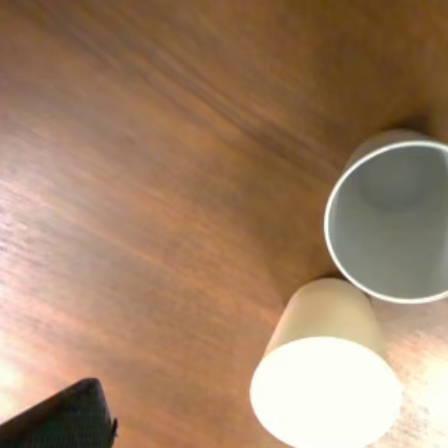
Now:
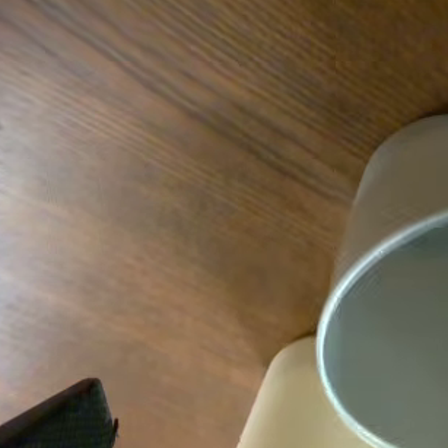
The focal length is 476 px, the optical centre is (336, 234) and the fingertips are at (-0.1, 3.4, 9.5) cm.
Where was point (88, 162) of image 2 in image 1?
[184, 163]
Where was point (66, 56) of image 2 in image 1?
[179, 100]
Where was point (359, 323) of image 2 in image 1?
[345, 246]
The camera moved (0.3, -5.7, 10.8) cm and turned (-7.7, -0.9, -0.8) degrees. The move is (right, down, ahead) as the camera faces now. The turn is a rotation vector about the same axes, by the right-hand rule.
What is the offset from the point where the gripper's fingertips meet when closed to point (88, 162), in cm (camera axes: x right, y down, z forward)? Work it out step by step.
Same point in image 1: (184, 163)
Lens distortion: small
With the camera's turn undone = (184, 163) rotated by (7.7, 0.9, 0.8) degrees = (189, 94)
Shift in x = 189 - 88 = 101 px
Pixels from centre = 189 - 336 = -147 px
Depth = (focal length × move right - pixels from centre × move ahead) / shift = (476 × 0.3 - (-147) × 10.8) / 101 = (142.8 - (-1587.6)) / 101 = 1730.4 / 101 = 17.1 cm
Right of the camera = (x - centre x) × depth / focal length = (88 - 336) × 17.1 / 476 = -8.9 cm
Down from the camera = (y - centre y) × depth / focal length = (162 - 234) × 17.1 / 476 = -2.6 cm
From the fingertips = (right, down, depth) - fingertips = (-8.9, -2.6, 17.1) - (-0.1, 3.4, 9.5) = (-8.8, -6.0, 7.6) cm
Between the fingers? no
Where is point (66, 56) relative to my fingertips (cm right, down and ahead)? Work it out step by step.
Same point in image 1: (179, 100)
Lens distortion: small
With the camera's turn undone = (179, 100) rotated by (7.7, 0.9, 0.8) degrees = (182, 26)
Shift in x = 182 - 66 = 116 px
Pixels from centre = 182 - 336 = -154 px
Depth = (focal length × move right - pixels from centre × move ahead) / shift = (476 × 0.3 - (-154) × 10.8) / 116 = (142.8 - (-1663.2)) / 116 = 1806 / 116 = 15.6 cm
Right of the camera ≈ -9.0 cm
Down from the camera ≈ -5.9 cm
From the fingertips = (right, down, depth) - fingertips = (-9.0, -5.9, 15.6) - (-0.1, 3.4, 9.5) = (-8.9, -9.3, 6.1) cm
Between the fingers? no
